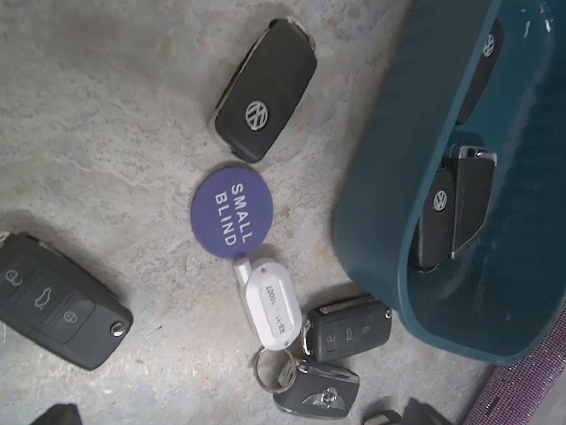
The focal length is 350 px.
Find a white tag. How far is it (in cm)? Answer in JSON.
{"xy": [270, 309], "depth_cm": 19.6}
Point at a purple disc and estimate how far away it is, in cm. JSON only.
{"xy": [232, 214], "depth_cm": 18.4}
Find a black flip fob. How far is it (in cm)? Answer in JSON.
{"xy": [49, 293], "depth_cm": 14.3}
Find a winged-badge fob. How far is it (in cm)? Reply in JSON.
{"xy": [320, 389], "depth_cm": 21.7}
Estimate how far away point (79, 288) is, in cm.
14.8
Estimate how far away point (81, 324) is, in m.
0.15
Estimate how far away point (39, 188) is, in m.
0.15
